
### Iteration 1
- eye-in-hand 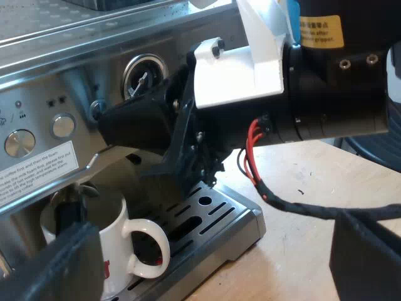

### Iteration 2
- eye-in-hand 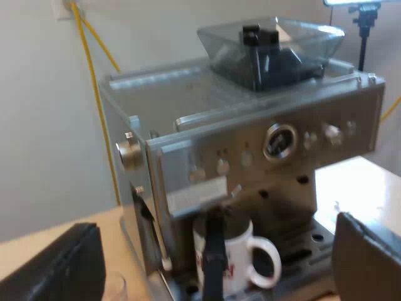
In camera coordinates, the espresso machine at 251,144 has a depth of 0.410 m.
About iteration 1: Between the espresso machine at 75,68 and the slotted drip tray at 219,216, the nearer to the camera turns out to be the espresso machine.
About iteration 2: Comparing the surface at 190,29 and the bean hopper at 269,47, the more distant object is the surface at 190,29.
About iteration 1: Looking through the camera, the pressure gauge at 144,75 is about 0.297 m away.
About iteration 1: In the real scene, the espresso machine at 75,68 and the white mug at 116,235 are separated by 0.172 m, point to point.
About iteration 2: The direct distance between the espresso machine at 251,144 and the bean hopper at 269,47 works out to 0.120 m.
